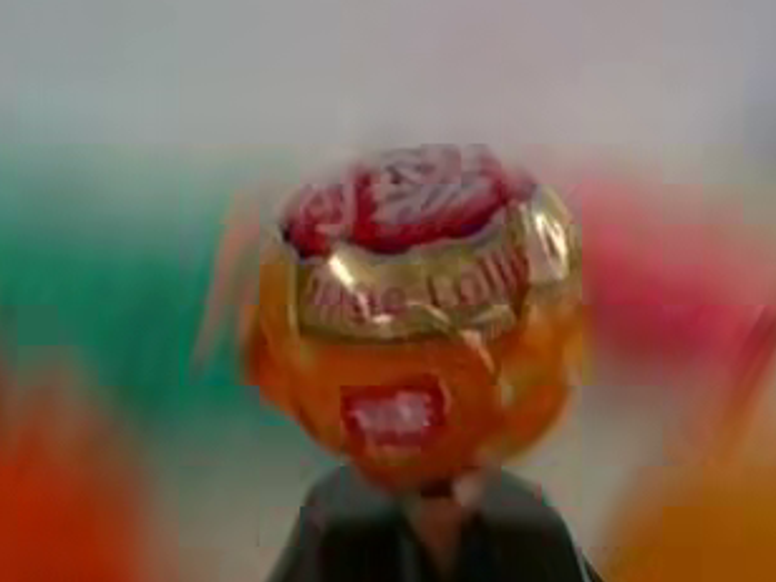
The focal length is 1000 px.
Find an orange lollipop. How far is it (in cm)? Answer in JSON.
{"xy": [414, 313], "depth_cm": 7.4}
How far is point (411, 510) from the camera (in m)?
0.08
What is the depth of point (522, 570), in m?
0.07
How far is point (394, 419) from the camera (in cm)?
7.5
